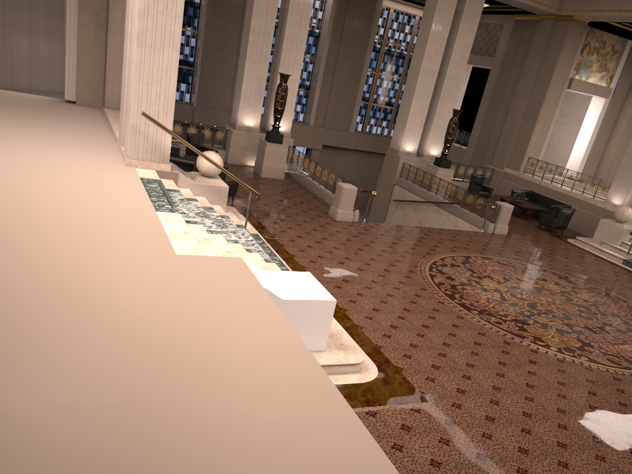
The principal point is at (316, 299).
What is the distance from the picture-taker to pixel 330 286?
882 centimetres

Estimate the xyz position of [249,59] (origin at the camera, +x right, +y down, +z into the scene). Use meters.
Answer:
(-1.90, -6.81, 15.44)

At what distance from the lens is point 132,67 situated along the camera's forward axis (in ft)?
28.9

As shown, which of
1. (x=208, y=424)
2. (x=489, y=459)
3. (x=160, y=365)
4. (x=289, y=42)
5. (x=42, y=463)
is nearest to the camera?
(x=42, y=463)

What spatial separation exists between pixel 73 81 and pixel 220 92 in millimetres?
8670

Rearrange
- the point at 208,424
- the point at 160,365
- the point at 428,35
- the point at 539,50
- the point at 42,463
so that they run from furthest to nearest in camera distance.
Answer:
the point at 539,50 → the point at 428,35 → the point at 160,365 → the point at 208,424 → the point at 42,463

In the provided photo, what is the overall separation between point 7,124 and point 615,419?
449 inches

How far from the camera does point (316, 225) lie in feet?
39.2

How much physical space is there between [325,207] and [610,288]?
6810 millimetres

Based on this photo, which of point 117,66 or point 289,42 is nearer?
point 117,66

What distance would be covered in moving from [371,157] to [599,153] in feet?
32.1

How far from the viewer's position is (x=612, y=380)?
7.70 meters

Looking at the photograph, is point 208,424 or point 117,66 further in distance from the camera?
point 117,66

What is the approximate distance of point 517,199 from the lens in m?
17.8

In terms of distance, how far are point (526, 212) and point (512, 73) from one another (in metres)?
5.65

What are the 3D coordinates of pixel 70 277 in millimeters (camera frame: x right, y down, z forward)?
(-2270, -203, 5019)

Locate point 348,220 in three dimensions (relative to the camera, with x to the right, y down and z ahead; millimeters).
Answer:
(764, -1857, 12821)

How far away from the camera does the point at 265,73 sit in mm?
15782

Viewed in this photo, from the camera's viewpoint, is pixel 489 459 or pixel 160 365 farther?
pixel 489 459

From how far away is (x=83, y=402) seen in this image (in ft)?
11.3

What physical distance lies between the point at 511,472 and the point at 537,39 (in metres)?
18.7

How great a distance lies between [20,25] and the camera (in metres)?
19.0

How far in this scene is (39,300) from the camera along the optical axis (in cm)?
452
